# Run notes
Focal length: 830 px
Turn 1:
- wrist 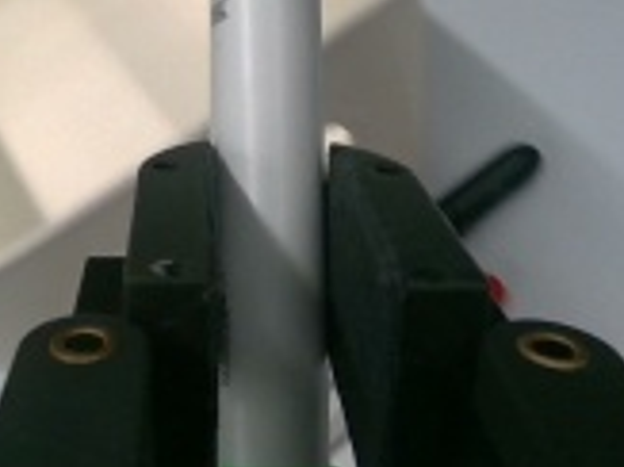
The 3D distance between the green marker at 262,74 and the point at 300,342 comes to 3 centimetres.
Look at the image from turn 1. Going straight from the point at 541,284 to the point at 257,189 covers 24 centimetres.
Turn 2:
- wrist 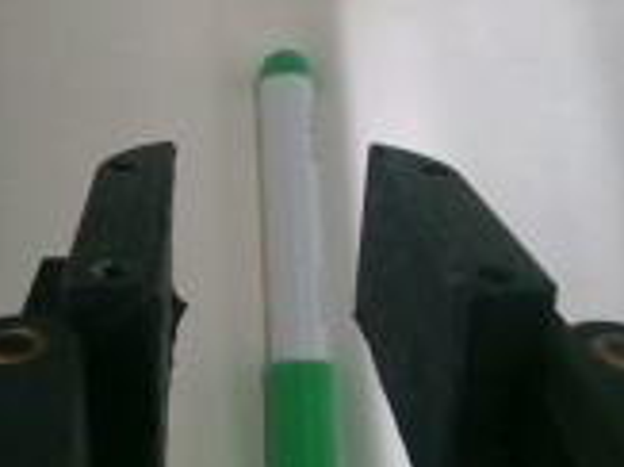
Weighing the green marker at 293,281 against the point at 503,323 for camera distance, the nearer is the point at 503,323.
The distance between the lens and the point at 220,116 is 21 centimetres.
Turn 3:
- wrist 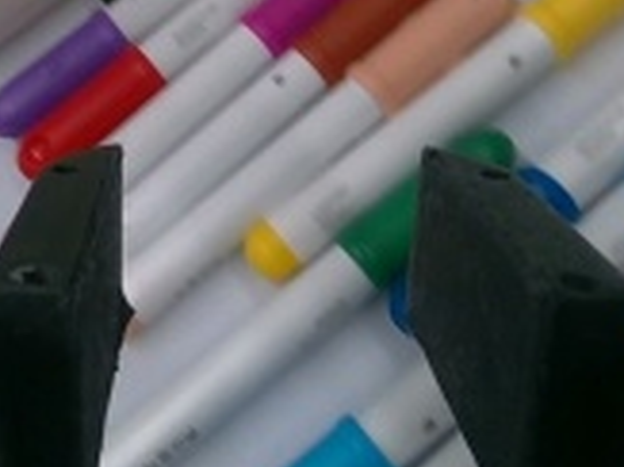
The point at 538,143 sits 21 centimetres from the camera.
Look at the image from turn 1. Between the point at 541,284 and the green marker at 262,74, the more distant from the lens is the point at 541,284.
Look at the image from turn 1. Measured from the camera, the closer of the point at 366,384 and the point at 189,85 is the point at 366,384.
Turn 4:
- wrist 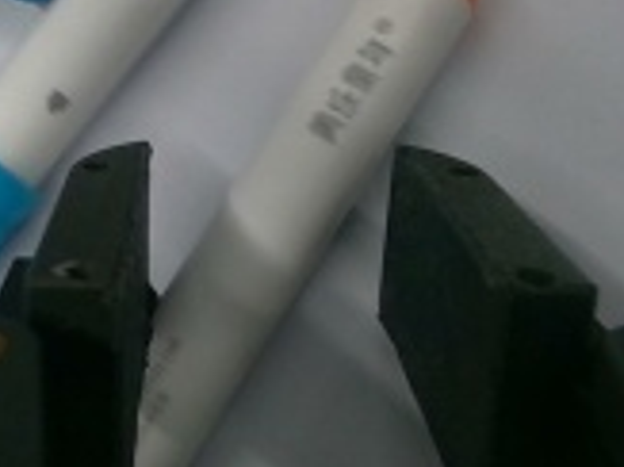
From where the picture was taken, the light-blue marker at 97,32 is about 11 centimetres away.
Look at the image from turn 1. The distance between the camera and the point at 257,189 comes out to 9 centimetres.
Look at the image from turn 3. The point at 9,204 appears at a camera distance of 23 centimetres.
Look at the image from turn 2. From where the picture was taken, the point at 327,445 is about 21 centimetres away.
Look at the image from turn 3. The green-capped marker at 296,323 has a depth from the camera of 20 centimetres.
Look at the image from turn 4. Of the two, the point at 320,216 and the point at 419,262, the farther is the point at 320,216.
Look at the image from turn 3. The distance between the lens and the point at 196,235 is 21 centimetres.
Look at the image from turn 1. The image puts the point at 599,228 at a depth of 32 centimetres.
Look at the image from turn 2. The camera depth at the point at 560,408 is 7 centimetres.
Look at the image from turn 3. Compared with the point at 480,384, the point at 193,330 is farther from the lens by 13 centimetres.
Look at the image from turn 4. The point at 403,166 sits 9 centimetres from the camera.
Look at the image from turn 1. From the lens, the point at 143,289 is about 7 centimetres away.
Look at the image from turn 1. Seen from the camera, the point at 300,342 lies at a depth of 9 centimetres.
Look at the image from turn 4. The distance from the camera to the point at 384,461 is 11 centimetres.
